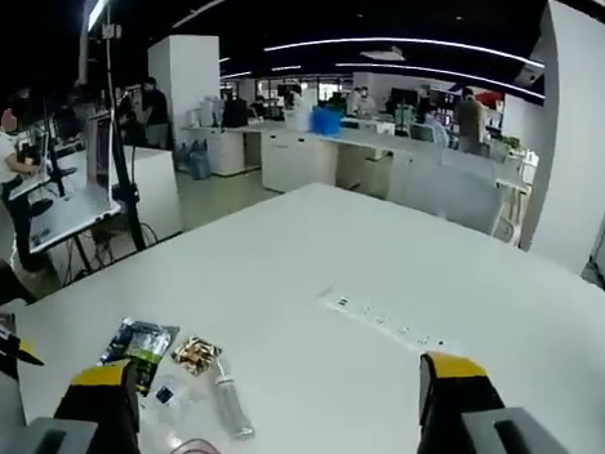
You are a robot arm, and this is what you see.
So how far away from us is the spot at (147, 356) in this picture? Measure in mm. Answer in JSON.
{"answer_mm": 340}
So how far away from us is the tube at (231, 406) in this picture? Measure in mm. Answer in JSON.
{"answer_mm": 268}
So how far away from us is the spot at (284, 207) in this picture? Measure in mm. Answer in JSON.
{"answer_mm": 903}
